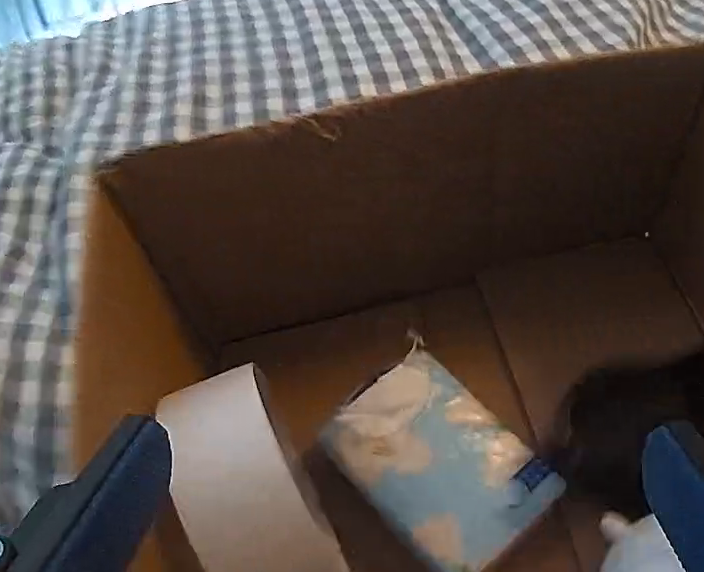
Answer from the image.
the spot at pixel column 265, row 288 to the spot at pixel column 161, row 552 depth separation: 85mm
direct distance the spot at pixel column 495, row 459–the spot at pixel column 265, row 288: 102mm
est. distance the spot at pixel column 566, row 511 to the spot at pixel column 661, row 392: 55mm
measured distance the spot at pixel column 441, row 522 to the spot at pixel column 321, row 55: 291mm
